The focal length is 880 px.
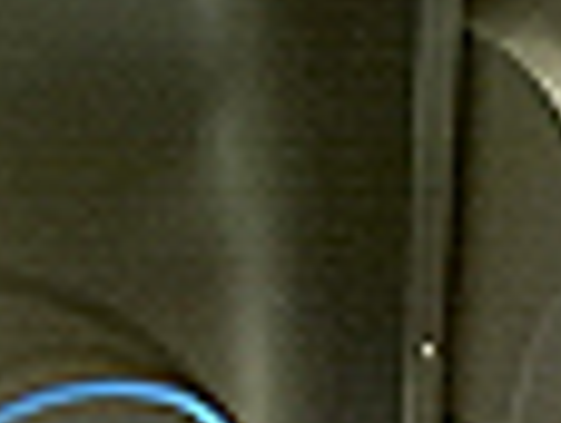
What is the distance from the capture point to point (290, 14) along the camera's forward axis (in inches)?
7.94

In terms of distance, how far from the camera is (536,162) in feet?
0.598

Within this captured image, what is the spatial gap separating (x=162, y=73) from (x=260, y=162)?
32 millimetres

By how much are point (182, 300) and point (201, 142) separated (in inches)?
1.56

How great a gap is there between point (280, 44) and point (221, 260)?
56 mm

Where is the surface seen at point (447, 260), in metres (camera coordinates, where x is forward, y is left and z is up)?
(0.208, -0.039, -0.011)

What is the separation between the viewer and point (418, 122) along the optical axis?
7.49 inches

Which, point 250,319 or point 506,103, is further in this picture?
point 250,319

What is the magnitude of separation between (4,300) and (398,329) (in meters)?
0.092

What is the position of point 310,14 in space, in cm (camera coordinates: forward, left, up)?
(19.9, -0.7, 4.5)

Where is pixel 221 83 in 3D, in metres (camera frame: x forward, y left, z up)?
(0.209, 0.014, 0.031)

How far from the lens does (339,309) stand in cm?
22.0

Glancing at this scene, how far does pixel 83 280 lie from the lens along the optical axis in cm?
20.7

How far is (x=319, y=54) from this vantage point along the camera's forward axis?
0.201 m

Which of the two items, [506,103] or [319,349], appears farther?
[319,349]

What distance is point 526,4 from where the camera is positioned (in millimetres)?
185

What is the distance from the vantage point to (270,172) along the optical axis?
21.5cm

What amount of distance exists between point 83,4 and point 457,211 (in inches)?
3.81

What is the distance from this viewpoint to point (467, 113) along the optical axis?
0.642 ft

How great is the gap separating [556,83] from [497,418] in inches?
3.25
